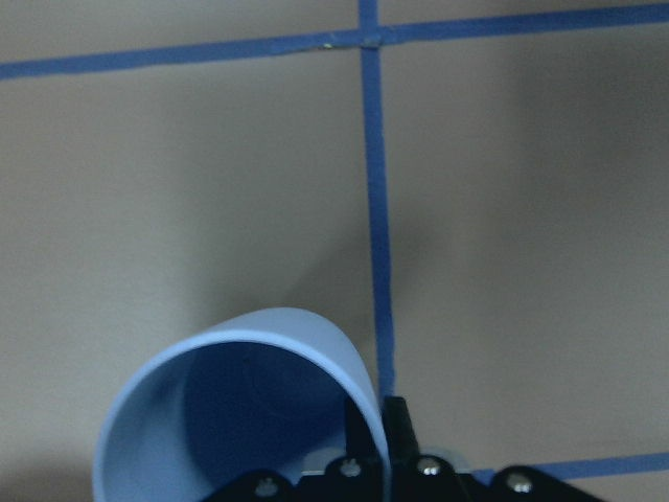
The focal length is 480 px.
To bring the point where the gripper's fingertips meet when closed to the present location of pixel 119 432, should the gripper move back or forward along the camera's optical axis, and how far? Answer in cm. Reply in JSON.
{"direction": "back", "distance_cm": 1.9}

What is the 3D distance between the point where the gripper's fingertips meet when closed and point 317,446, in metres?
0.061

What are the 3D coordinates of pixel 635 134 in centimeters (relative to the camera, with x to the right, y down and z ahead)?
(15.1, -6.0, 24.5)

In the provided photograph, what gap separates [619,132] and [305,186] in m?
0.161

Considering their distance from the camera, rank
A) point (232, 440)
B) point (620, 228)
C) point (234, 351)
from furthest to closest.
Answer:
point (620, 228), point (234, 351), point (232, 440)

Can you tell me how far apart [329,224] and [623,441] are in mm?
191

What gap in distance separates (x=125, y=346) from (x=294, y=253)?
3.92 inches

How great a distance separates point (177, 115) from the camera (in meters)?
0.246

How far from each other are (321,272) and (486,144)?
10.6cm

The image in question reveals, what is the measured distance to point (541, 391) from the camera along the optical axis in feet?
0.826

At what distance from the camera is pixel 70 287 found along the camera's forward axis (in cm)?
24.9

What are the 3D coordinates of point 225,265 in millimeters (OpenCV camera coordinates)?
(-57, 6, 249)

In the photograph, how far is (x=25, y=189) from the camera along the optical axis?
24.7 cm

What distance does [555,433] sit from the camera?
0.253 m

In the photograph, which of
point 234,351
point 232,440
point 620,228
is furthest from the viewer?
point 620,228

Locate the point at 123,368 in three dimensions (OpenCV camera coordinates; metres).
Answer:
(-0.110, 0.060, 0.251)

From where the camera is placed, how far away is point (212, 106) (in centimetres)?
24.5

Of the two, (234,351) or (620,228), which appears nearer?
(234,351)

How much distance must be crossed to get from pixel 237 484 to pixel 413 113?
19.4 centimetres

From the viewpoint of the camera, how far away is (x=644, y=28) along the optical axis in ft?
0.797

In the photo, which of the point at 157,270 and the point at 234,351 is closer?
the point at 234,351

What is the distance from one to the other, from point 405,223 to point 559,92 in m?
0.102

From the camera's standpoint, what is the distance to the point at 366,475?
110mm

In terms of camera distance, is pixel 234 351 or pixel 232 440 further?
pixel 234 351

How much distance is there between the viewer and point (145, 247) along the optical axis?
9.78 inches

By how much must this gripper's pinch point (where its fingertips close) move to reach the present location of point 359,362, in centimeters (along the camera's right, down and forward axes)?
(-0.3, -1.0, 5.1)

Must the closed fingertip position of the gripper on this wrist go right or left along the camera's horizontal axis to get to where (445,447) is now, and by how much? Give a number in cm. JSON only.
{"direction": "right", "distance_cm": 4.4}
